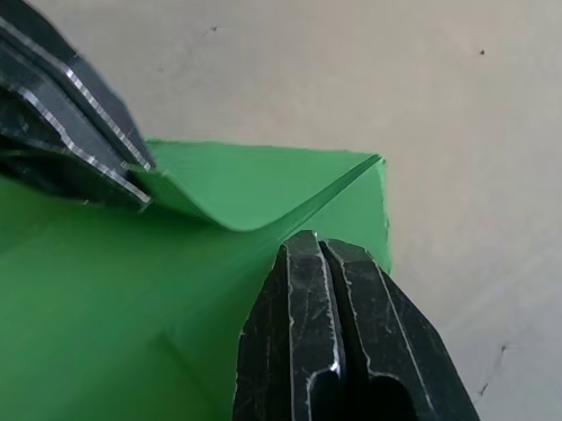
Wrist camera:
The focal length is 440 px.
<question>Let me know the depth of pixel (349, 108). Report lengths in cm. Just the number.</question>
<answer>14.3</answer>
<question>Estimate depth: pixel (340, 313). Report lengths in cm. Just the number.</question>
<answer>6.9</answer>
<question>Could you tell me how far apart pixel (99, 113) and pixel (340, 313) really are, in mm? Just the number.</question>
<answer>61</answer>
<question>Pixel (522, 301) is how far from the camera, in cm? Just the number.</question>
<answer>10.7</answer>
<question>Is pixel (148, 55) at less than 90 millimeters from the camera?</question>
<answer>no</answer>
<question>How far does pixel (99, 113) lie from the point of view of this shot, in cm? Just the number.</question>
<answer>8.8</answer>
